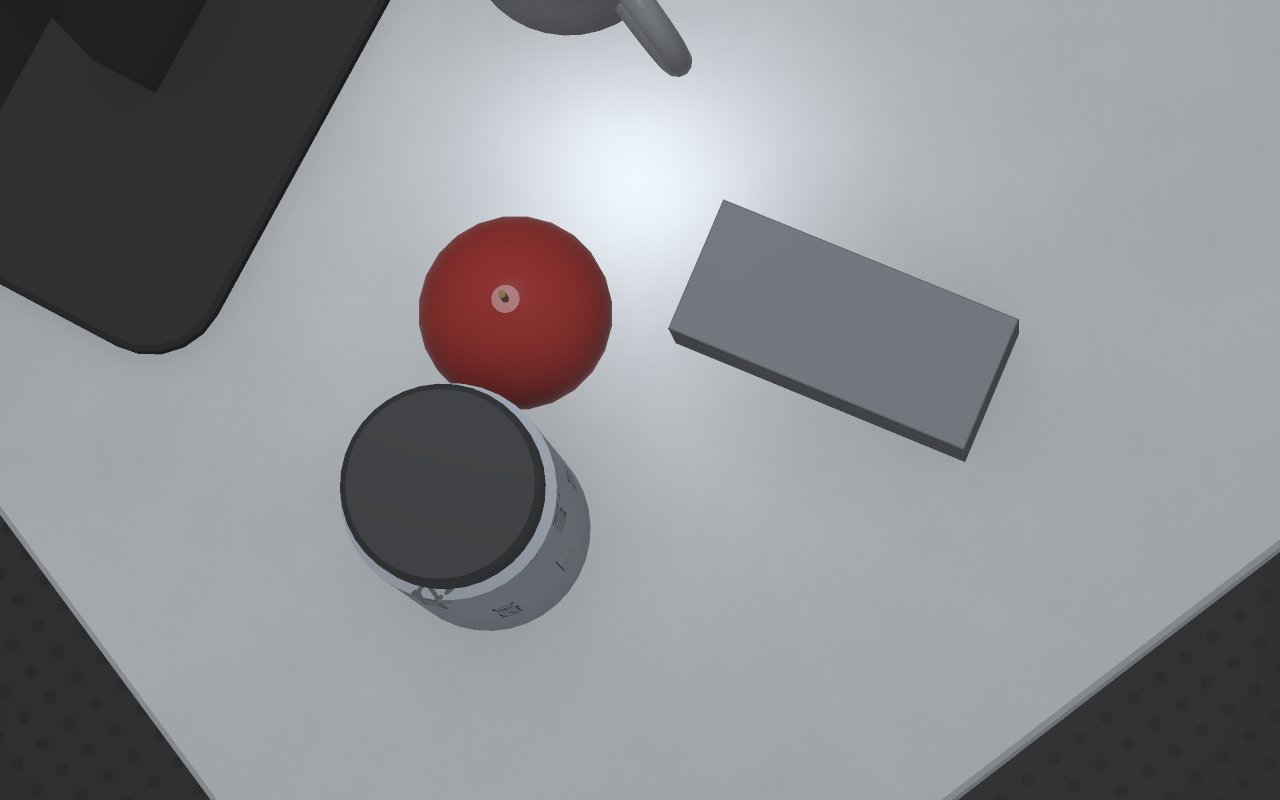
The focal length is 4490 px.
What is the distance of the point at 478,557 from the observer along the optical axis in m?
1.378

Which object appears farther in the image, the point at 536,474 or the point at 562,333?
the point at 562,333

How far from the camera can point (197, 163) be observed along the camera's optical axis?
153.3cm

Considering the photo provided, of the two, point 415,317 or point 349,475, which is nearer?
point 349,475

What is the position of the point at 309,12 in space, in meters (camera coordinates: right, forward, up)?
(-0.113, 1.537, 0.133)

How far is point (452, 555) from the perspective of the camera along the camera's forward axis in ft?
4.523

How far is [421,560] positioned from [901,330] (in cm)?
19.8

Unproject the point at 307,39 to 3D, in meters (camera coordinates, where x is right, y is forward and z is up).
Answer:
(-0.114, 1.536, 0.123)

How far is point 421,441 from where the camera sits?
4.542 feet

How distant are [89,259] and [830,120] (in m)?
0.257

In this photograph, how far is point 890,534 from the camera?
1.506 metres

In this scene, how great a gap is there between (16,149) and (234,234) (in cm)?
8.2

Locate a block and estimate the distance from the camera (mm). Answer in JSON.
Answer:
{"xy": [844, 330], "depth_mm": 1482}

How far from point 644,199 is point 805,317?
8.0 cm

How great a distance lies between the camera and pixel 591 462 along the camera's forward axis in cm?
151.8

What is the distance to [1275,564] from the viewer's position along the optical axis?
7.422ft

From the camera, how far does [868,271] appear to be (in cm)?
148.4

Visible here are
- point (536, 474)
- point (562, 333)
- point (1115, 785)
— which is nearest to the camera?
point (536, 474)
